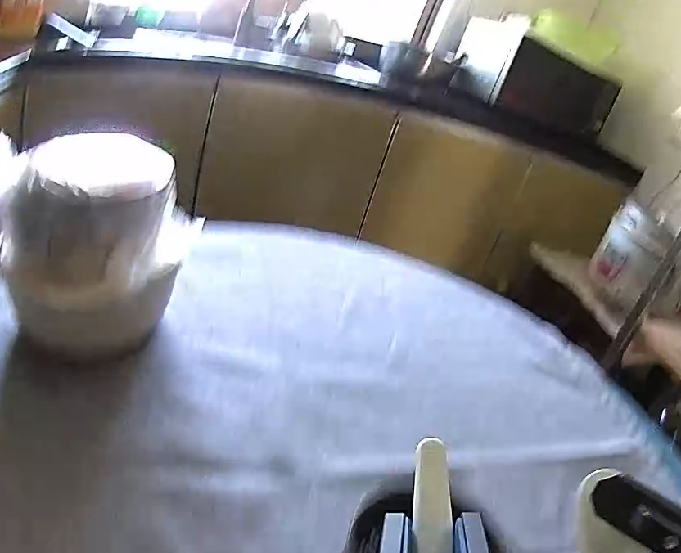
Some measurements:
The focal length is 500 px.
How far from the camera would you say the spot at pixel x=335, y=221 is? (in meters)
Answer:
1.27
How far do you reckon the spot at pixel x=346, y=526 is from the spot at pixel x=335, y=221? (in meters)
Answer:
1.00
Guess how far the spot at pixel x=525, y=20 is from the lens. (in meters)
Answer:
1.33
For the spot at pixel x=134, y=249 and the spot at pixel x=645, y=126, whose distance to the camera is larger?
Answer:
spot at pixel x=645, y=126
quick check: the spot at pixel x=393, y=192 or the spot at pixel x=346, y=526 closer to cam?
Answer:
spot at pixel x=346, y=526
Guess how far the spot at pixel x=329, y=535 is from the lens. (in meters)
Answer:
0.31
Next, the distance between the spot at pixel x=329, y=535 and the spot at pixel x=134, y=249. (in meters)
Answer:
0.26
